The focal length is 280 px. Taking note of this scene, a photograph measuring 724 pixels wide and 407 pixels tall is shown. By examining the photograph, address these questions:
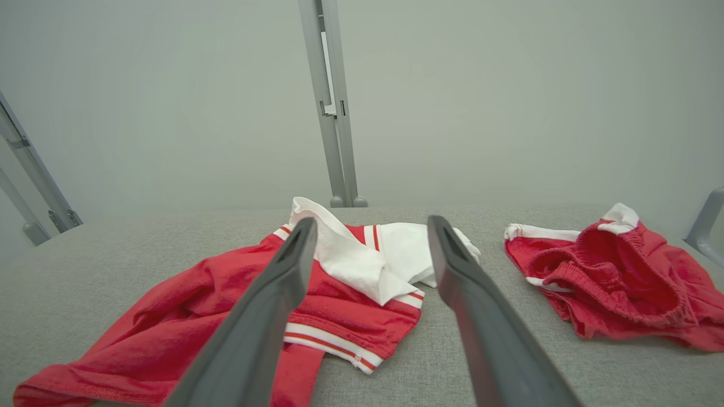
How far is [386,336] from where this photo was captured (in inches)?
8.90

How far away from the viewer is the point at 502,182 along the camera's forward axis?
0.705m

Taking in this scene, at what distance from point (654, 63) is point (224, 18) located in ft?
3.046

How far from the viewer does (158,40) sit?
2.181 feet

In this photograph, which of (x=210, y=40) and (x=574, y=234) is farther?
(x=210, y=40)

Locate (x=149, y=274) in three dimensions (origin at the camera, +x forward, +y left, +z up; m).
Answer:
(0.356, 0.276, -0.094)

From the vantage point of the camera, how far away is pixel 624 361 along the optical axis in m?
0.209

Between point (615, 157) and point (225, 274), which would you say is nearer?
point (225, 274)

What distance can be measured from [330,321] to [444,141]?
1.820 feet

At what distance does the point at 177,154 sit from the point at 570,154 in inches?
41.09

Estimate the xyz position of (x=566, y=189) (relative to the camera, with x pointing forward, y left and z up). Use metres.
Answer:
(0.688, -0.512, 0.033)

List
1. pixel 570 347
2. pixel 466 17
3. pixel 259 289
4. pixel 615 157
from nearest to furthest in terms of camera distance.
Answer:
pixel 259 289, pixel 570 347, pixel 466 17, pixel 615 157

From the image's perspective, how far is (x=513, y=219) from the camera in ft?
1.334

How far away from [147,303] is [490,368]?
0.292 metres

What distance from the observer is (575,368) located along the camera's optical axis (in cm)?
21.0

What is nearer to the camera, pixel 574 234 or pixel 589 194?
pixel 574 234

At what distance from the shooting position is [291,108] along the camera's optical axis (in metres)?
0.704

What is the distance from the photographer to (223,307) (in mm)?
240

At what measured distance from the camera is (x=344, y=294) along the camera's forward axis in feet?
0.837

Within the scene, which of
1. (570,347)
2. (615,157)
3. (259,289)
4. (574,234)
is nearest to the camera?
(259,289)

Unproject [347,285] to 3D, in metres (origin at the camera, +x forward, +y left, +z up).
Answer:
(0.258, 0.013, -0.077)

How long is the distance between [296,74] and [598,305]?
0.684 metres

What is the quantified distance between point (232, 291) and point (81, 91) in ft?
3.075
